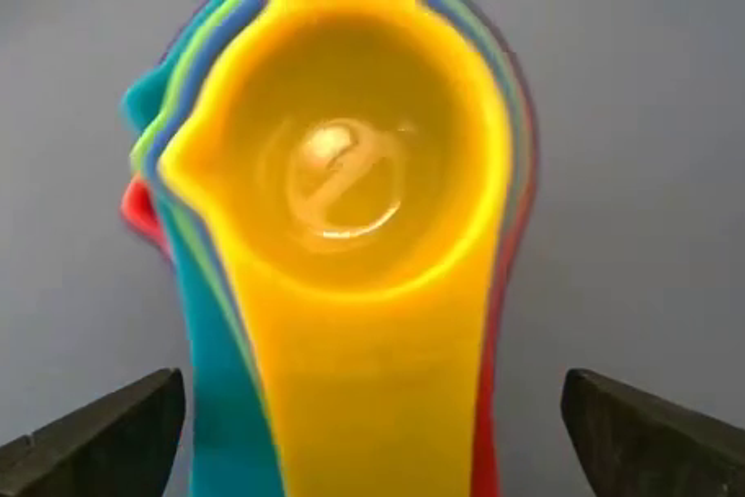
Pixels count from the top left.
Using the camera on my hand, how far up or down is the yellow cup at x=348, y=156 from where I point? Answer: 0.047 m up
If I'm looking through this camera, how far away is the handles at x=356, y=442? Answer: about 0.090 m
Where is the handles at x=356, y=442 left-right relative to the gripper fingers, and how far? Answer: 0.005 m left
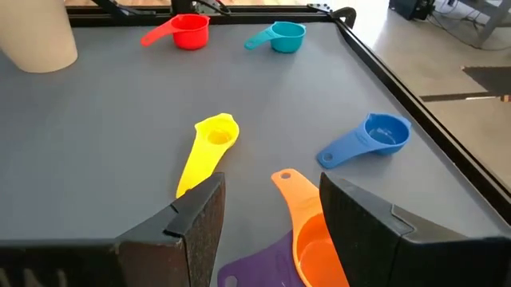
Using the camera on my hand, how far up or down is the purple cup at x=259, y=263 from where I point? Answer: 0.104 m down
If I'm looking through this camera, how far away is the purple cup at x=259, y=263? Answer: about 0.204 m
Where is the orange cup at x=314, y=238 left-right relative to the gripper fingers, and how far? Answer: 0.045 m right
